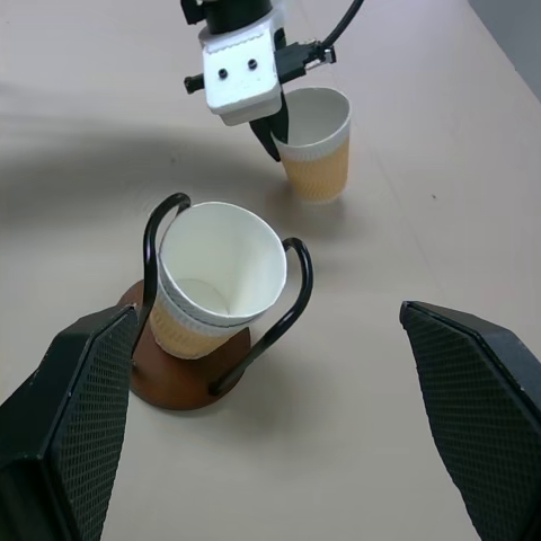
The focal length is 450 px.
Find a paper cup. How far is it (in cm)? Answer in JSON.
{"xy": [315, 151], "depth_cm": 36.9}
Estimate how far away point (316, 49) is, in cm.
28.8
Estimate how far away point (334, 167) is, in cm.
39.3
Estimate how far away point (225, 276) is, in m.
0.30
